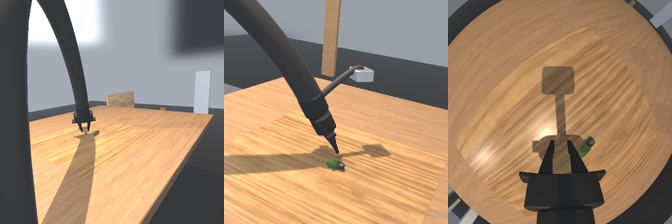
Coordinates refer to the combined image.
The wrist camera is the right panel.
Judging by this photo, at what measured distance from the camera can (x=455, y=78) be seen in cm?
15.2

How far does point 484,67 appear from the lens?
6.36 inches

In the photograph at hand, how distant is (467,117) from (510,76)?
13.9 centimetres

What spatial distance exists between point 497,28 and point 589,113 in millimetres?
310

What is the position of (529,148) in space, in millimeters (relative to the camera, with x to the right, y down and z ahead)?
(-54, 67, 169)

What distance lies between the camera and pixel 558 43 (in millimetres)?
175

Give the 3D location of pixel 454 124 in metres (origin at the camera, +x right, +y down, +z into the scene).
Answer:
(-0.266, 0.032, 0.153)

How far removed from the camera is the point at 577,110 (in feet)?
0.579

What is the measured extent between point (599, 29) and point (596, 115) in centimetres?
21.9

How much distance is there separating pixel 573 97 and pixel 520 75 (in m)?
0.107

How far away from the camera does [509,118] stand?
166mm

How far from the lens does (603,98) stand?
0.593 feet

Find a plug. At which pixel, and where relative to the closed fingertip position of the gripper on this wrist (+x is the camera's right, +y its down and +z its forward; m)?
(586, 147), offset (0.043, 0.013, 0.001)

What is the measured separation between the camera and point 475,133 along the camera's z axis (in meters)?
0.159

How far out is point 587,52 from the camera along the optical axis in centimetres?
17.9
